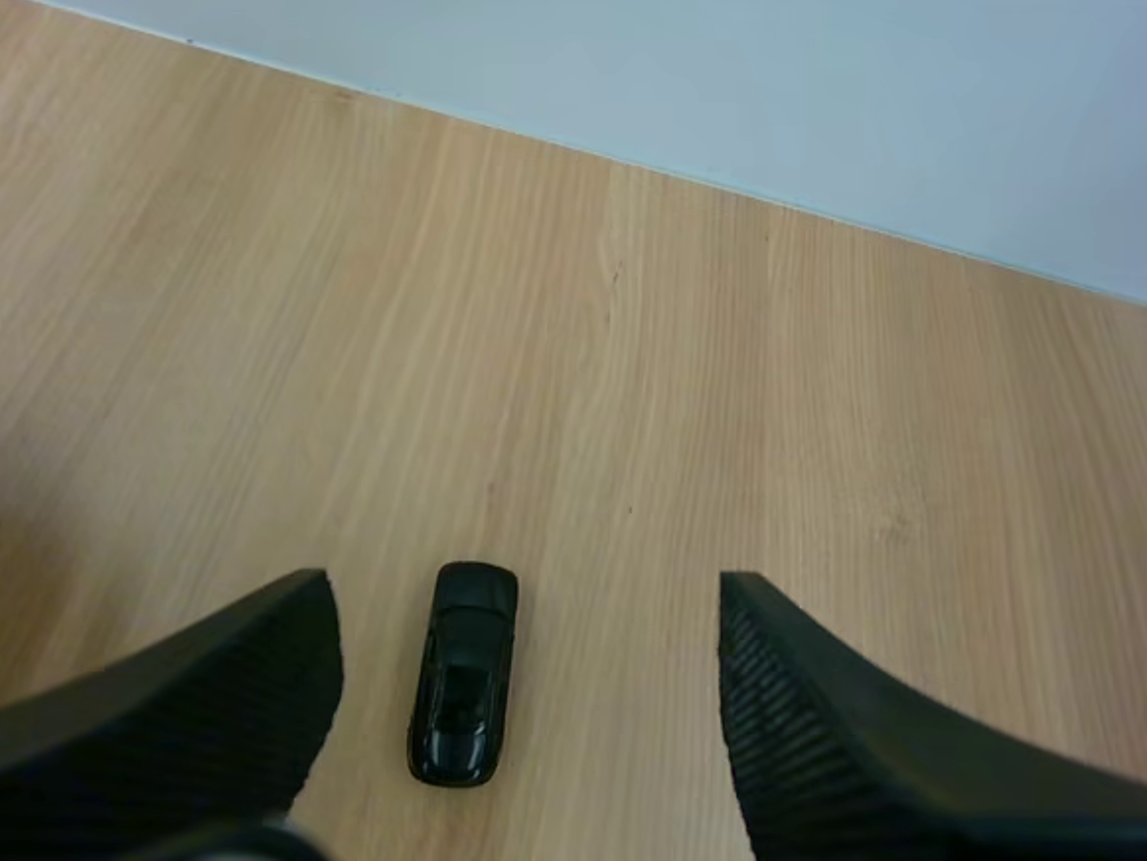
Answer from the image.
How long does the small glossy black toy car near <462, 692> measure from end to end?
~65 millimeters
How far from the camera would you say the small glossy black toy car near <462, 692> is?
~224 millimeters
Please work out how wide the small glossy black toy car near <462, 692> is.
~26 millimeters
